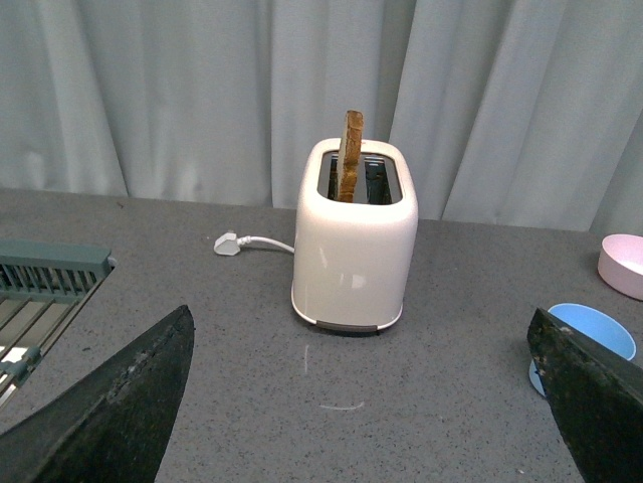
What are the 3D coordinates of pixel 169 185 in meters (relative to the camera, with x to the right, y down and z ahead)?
(-0.279, -0.114, 0.737)

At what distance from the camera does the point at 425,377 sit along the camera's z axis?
1.428 ft

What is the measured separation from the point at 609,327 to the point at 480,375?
13.8cm

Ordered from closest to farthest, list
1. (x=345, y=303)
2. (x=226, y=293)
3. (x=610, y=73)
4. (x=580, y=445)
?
(x=580, y=445), (x=345, y=303), (x=226, y=293), (x=610, y=73)

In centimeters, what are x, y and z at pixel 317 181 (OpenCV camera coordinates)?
(-0.3, -7.3, 44.6)

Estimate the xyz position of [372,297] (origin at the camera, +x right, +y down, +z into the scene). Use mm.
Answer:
(57, 55, 443)

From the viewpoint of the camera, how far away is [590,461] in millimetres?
80

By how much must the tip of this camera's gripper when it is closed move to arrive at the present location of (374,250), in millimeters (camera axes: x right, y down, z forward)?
(44, -16, 306)

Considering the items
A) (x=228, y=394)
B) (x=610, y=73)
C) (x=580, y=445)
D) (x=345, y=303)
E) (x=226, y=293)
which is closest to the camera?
(x=580, y=445)

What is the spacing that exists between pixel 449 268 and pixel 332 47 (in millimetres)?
369

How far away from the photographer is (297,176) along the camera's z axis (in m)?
0.698

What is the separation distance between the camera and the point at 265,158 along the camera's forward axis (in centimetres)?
69.9

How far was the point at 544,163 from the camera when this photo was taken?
2.151 ft

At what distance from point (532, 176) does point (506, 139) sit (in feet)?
0.308

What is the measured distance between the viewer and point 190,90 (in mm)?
636

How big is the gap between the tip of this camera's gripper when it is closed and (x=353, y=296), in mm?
341

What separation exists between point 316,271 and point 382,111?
0.335 metres

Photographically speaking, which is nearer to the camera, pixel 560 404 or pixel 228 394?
pixel 560 404

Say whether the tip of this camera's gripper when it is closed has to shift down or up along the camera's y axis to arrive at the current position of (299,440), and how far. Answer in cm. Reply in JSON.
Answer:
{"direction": "down", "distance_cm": 16.0}

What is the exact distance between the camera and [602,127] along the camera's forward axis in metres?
0.614

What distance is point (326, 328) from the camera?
18.53 inches

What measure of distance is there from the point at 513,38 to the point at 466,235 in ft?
0.989

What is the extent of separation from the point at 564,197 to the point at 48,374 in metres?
0.781

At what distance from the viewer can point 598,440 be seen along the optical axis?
0.253 ft

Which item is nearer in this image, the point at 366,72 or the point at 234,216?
the point at 366,72

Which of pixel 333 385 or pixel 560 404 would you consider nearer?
pixel 560 404

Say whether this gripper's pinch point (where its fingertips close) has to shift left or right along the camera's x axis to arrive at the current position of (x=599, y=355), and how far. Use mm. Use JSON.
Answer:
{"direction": "right", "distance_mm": 45}
